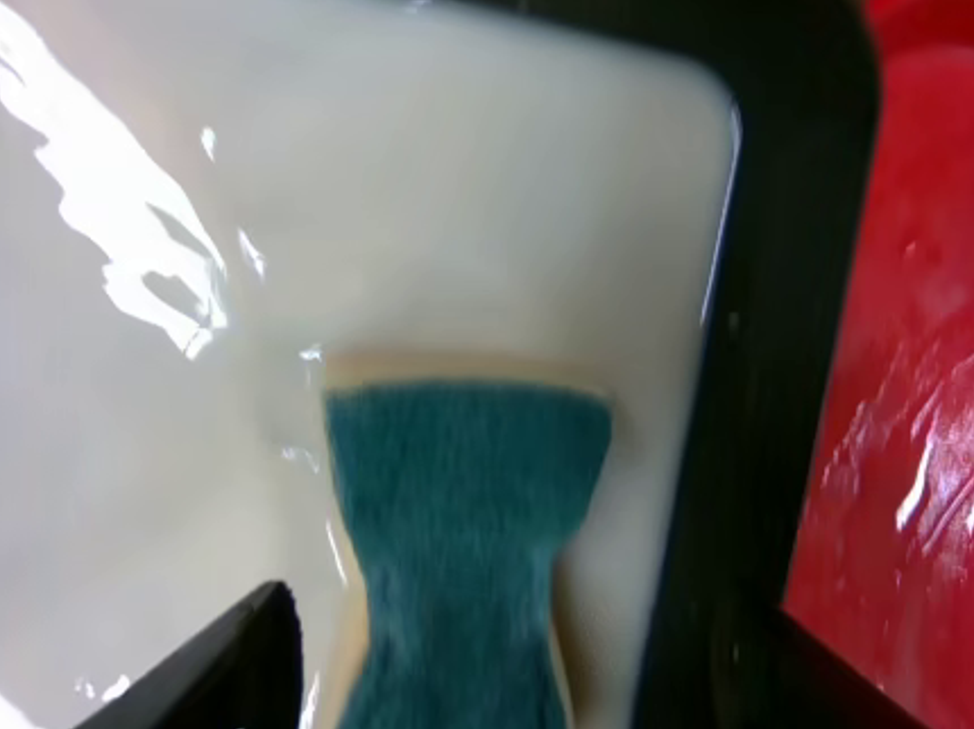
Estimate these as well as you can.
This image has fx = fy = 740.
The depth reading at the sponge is 5.2 inches.
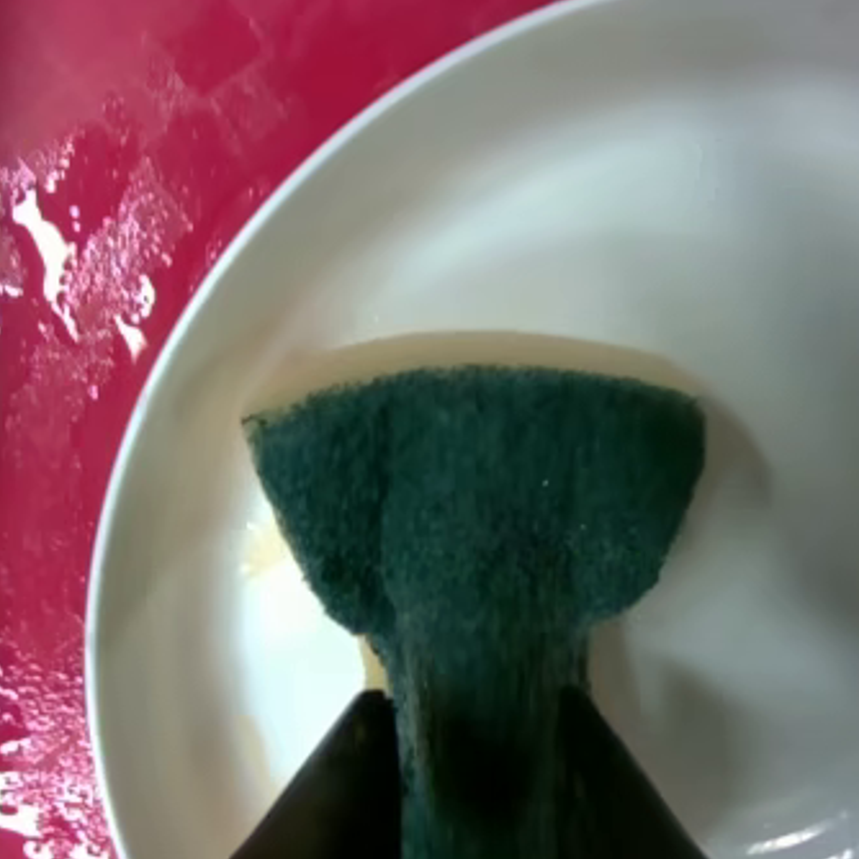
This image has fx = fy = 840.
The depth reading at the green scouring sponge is 3.8 inches.
